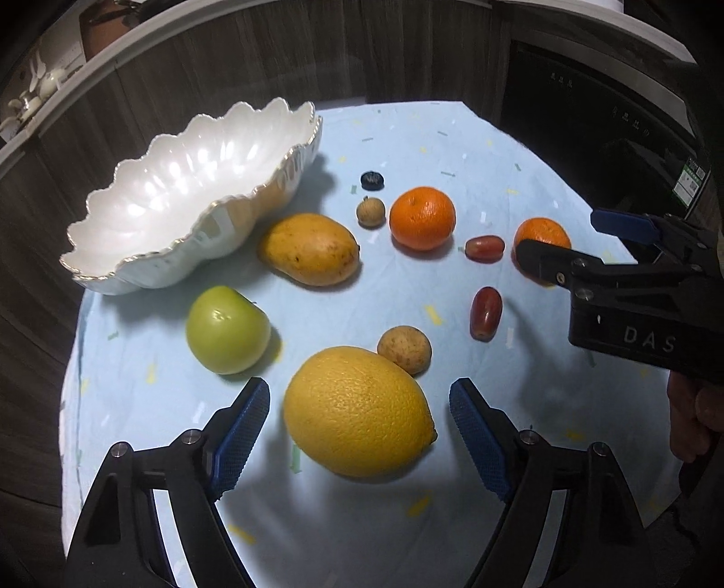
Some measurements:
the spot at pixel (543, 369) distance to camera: 138 millimeters
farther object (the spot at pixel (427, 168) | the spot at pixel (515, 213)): the spot at pixel (427, 168)
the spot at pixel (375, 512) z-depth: 107 millimeters
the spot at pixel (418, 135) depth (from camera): 302 millimeters
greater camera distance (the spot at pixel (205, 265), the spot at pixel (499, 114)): the spot at pixel (499, 114)
